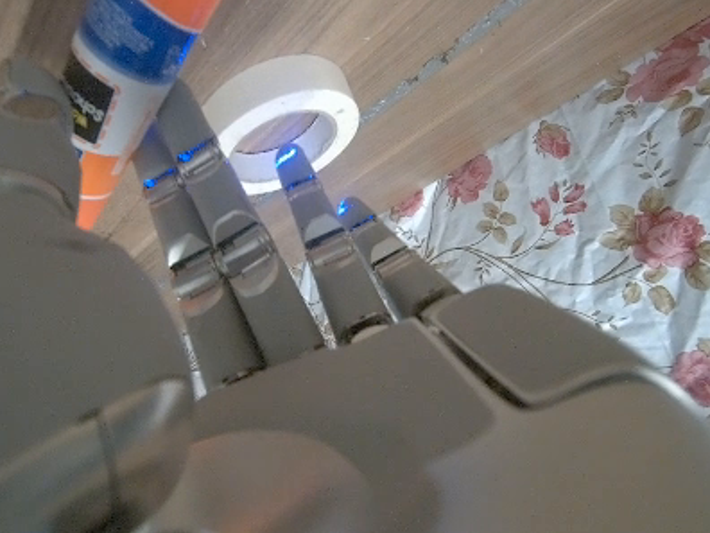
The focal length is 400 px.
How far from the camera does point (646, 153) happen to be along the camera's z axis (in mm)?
460

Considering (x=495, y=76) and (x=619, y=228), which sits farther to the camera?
(x=619, y=228)

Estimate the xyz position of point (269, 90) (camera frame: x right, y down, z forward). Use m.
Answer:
(-0.050, -0.092, 0.222)

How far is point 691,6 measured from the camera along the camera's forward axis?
0.41 m

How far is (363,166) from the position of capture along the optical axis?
16.62 inches

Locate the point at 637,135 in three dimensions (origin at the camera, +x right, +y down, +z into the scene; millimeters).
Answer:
(285, -125, 465)

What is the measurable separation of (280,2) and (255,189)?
0.14 m

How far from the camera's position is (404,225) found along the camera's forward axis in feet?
2.00

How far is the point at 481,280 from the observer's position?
54.5 centimetres

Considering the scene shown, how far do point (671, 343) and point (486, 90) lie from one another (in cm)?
29.4

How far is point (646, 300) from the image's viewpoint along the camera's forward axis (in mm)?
458

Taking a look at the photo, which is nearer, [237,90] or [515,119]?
[237,90]

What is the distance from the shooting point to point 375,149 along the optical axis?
1.306ft

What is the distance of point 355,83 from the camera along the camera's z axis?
0.28 metres

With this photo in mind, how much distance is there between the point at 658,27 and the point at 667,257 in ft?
0.66

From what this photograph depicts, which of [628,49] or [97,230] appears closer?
[97,230]

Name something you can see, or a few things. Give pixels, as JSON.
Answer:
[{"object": "glue stick", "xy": [138, 38]}]

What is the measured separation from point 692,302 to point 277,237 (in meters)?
0.43
